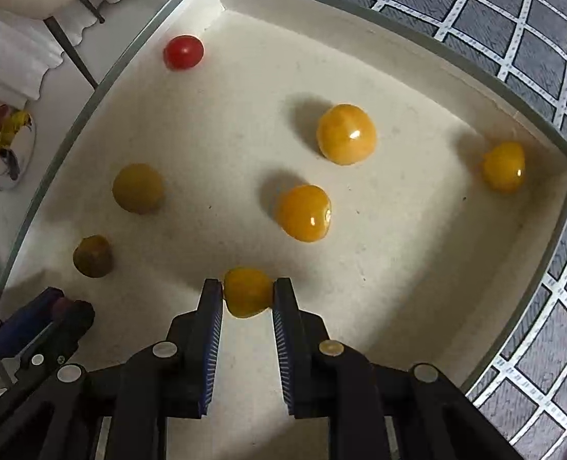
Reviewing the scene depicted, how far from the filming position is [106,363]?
14.6 centimetres

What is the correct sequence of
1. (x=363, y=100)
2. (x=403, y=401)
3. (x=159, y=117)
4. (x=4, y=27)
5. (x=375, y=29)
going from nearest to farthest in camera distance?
(x=403, y=401) → (x=375, y=29) → (x=363, y=100) → (x=159, y=117) → (x=4, y=27)

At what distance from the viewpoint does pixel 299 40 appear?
14.3 cm

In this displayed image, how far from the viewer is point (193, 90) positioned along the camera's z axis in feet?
0.500

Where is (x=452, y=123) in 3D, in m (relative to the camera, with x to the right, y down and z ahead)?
(0.078, -0.046, 0.123)

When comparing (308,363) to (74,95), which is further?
(74,95)

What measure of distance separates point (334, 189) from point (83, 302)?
141 mm

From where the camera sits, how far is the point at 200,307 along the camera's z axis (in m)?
0.096

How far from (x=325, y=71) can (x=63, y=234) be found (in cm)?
17.6

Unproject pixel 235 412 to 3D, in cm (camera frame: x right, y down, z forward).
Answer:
(-2.0, 8.6, 12.9)

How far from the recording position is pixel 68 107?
3.079 feet

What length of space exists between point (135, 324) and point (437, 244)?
0.479 feet

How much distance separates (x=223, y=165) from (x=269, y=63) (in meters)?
0.059

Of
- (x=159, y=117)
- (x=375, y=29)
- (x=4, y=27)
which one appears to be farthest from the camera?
(x=4, y=27)

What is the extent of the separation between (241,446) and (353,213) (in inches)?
4.78

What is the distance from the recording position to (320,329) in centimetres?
9.1

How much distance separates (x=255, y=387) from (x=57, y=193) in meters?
0.147

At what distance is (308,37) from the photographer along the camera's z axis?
0.467 feet

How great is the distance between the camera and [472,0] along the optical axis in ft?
0.409

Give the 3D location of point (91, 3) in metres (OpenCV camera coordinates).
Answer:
(-0.798, -0.975, 0.904)

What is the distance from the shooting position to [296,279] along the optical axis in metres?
0.130

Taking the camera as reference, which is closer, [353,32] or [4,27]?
[353,32]

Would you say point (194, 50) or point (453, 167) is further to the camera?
point (194, 50)
